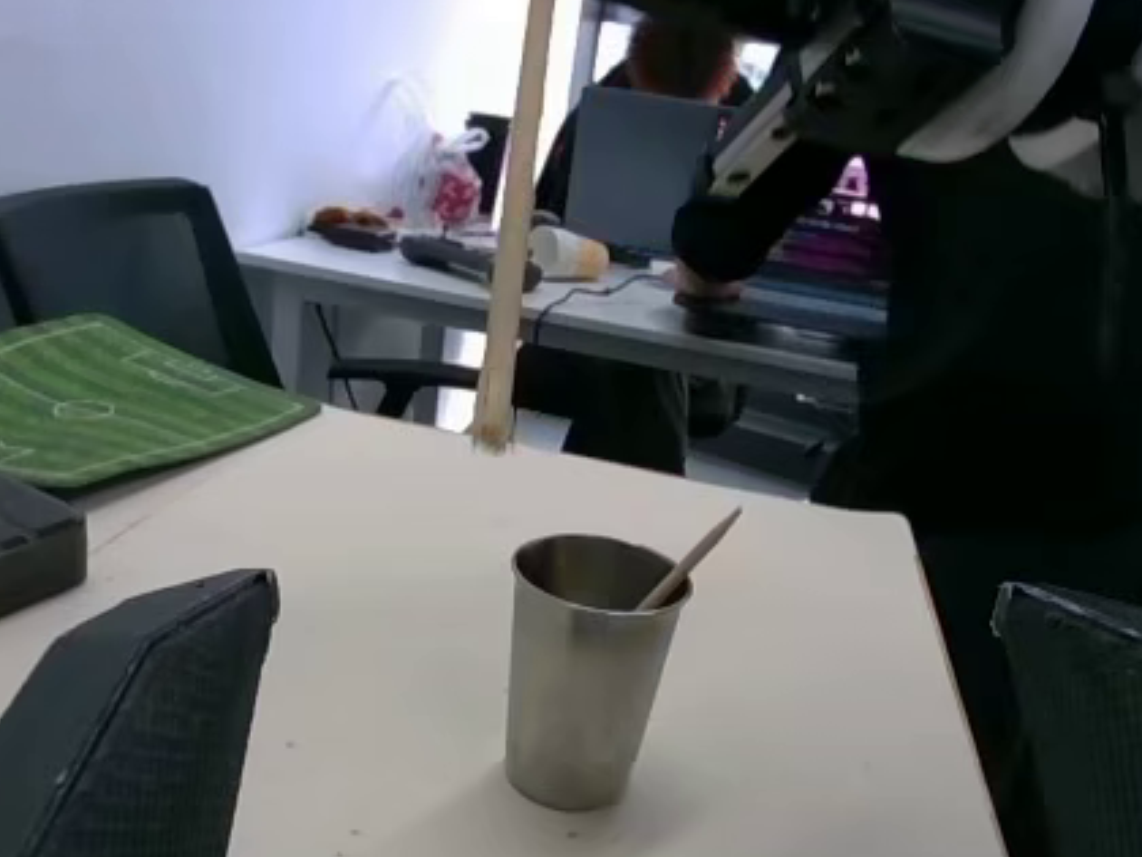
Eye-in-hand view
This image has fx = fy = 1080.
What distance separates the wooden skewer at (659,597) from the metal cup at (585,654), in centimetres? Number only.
3.3
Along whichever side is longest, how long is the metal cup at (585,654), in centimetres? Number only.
9.8
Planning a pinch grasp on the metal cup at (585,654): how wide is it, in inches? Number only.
2.0
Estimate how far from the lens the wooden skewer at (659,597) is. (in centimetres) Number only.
37.3
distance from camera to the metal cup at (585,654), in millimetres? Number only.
363
